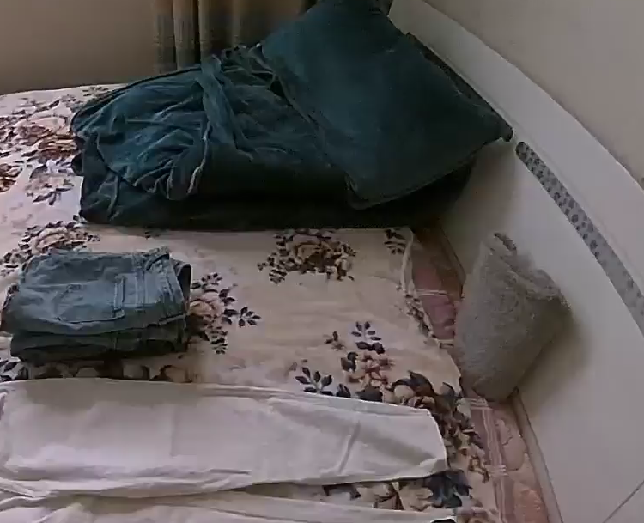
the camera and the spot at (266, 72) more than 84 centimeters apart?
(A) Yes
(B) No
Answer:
(A) Yes
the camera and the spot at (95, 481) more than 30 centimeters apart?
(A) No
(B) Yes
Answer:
(B) Yes
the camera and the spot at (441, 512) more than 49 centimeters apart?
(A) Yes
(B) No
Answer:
(A) Yes
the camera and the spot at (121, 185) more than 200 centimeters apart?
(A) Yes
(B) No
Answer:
(B) No
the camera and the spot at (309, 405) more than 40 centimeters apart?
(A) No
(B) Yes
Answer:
(B) Yes
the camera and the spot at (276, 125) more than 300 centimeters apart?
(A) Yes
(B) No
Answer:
(B) No
